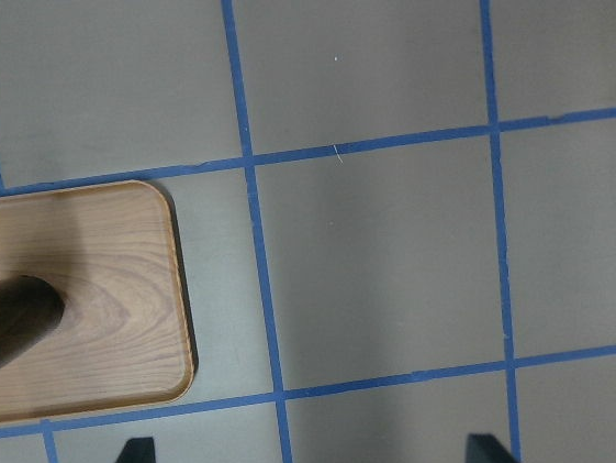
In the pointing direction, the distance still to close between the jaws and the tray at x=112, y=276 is 13.8 inches.
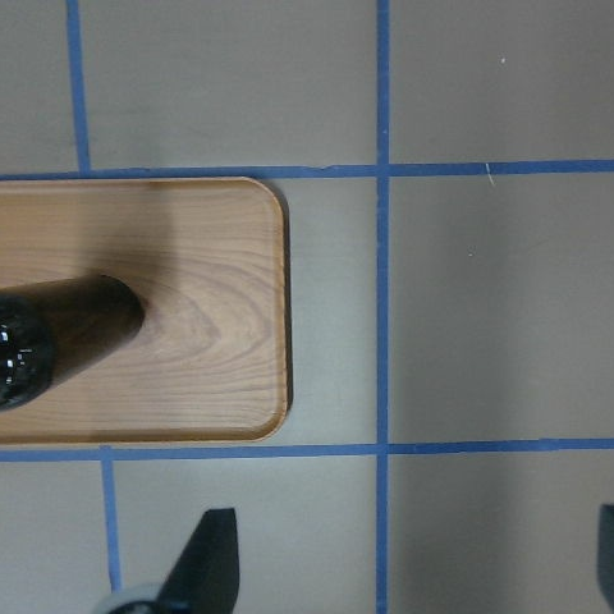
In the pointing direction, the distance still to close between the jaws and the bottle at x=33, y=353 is 7.3 inches.
